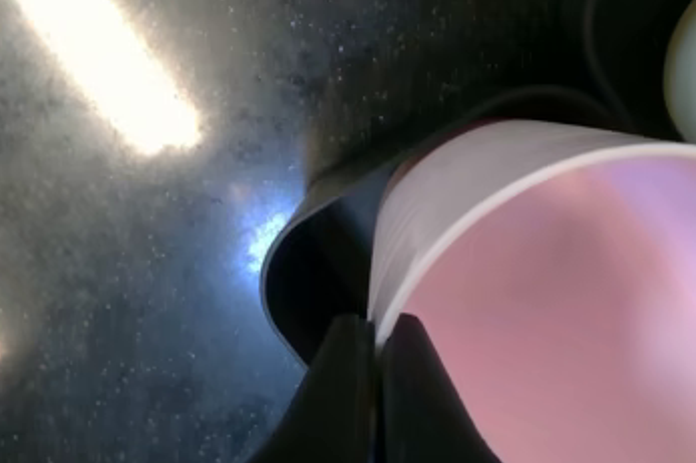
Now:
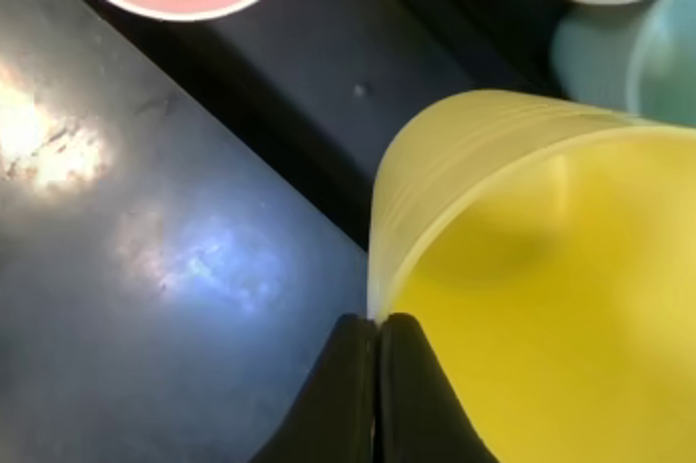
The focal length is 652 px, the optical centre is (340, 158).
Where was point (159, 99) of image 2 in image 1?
hidden
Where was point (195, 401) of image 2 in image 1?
out of view
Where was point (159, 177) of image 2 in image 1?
out of view
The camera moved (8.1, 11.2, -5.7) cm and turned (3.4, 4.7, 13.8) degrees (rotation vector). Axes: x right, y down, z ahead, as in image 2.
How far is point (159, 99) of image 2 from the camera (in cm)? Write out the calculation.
In image 1: hidden, so can't triangulate
Estimated depth ≈ 26.6 cm
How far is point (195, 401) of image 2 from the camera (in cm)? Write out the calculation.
In image 1: out of view, so can't triangulate
Estimated depth ≈ 29.6 cm
